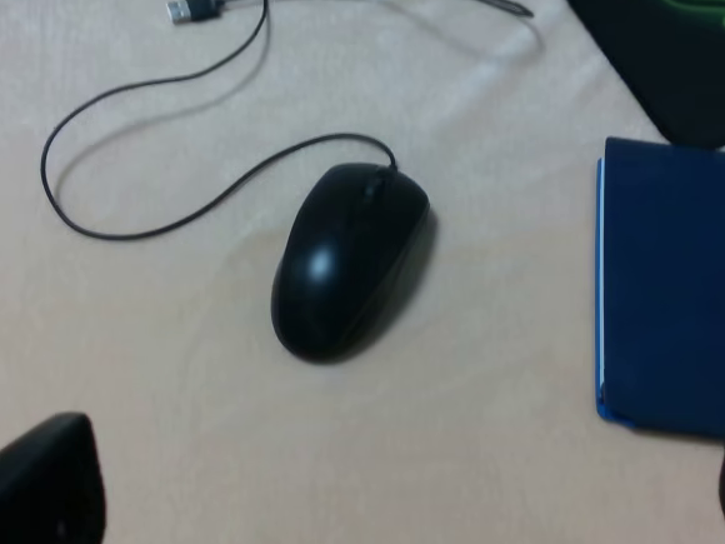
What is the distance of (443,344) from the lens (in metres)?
0.377

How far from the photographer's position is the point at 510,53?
0.474 meters

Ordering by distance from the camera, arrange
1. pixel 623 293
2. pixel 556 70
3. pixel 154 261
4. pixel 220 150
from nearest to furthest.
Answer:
pixel 623 293 < pixel 154 261 < pixel 220 150 < pixel 556 70

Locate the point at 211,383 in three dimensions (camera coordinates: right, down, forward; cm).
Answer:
(-7.2, 5.3, 36.8)

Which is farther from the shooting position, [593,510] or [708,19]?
[708,19]

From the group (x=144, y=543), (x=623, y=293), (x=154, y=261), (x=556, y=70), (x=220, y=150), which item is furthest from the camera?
(x=556, y=70)

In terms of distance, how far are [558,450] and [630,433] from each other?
35 millimetres

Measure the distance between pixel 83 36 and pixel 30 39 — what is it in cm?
3.2

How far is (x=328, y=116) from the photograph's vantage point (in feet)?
1.474

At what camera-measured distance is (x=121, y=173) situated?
0.429m

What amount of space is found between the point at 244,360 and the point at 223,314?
28mm

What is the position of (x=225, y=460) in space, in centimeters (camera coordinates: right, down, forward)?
(-6.2, 8.6, 34.9)

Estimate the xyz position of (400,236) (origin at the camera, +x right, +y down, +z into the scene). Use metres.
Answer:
(0.019, -0.017, 0.371)

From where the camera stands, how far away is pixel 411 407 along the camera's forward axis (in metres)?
0.361

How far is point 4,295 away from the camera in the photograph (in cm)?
39.2

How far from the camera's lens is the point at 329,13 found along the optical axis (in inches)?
19.39

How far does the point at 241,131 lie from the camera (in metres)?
0.444

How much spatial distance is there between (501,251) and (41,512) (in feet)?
1.080

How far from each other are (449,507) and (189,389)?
13.3cm

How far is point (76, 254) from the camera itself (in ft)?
1.324

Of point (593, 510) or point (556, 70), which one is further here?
point (556, 70)

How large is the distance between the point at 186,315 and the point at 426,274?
12.4 cm

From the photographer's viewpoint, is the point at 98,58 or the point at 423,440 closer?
the point at 423,440
